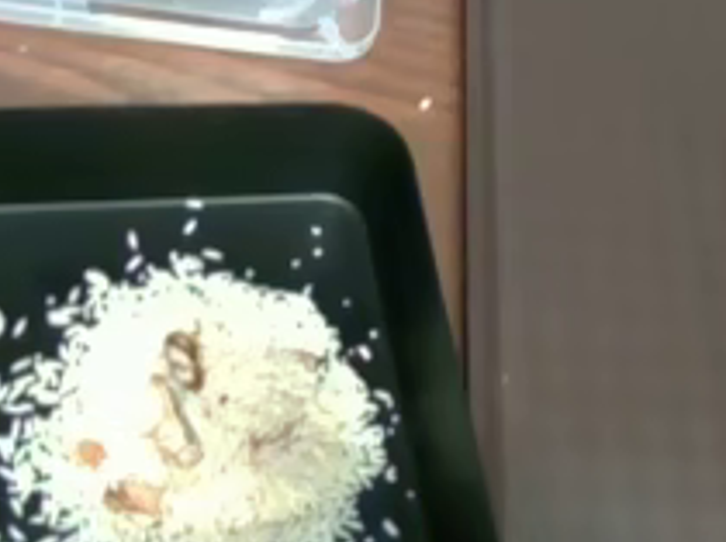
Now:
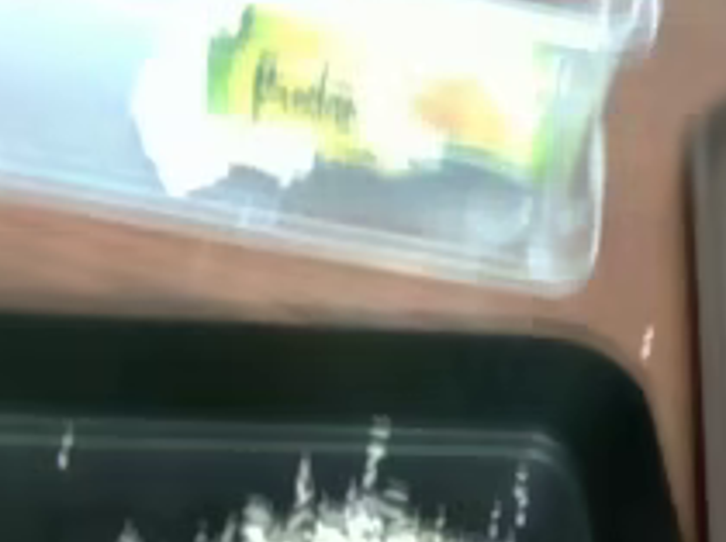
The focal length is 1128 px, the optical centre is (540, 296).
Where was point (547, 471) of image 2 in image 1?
[338, 221]
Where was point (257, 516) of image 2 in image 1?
[96, 267]
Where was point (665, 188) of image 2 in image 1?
out of view
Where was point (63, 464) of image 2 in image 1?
out of view
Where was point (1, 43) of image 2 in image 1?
out of view
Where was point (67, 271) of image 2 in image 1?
out of view
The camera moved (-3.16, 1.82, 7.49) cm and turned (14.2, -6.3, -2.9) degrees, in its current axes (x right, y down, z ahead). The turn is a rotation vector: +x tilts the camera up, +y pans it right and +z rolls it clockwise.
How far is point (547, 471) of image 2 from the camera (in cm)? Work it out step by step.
In image 1: (338, 221)
Lens distortion: small
With the camera's turn undone = (338, 221) rotated by (-14.2, 6.3, 2.9) degrees = (460, 495)
Parallax in x = 460 - 547 = -87 px
Pixels from centre = 460 - 540 = -80 px
Depth = (focal length * move right - pixels from centre * move ahead) / parallax = (1128 * (-3.16) - (-80) * 7.49) / (-87) = (-3564.48 - (-599.2)) / (-87) = -2965.28 / (-87) = 34.1 cm
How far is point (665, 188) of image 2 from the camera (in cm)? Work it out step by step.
In image 1: out of view, so can't triangulate
Depth ~ 45.3 cm
